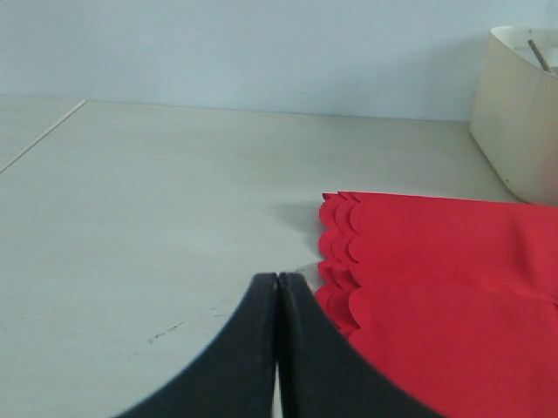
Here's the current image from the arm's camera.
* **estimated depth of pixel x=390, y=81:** 0.641m.
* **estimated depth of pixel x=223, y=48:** 0.635m.
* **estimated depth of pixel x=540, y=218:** 0.416m.
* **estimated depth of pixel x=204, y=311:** 0.345m.
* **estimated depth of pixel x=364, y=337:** 0.315m.
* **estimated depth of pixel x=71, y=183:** 0.499m.
